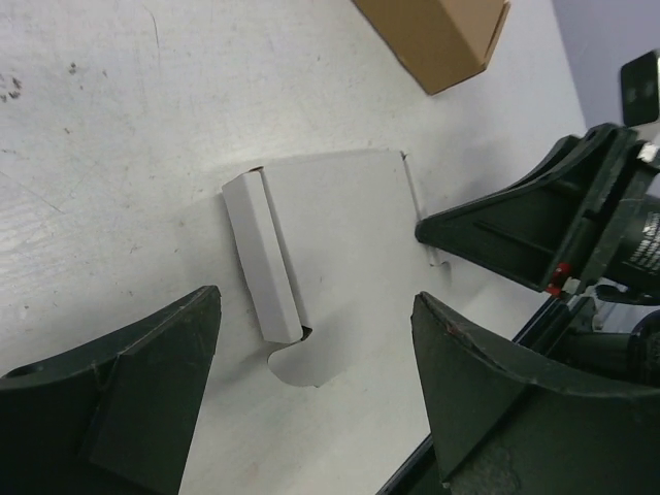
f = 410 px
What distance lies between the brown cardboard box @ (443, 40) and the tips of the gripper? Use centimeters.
About 23.2 cm.
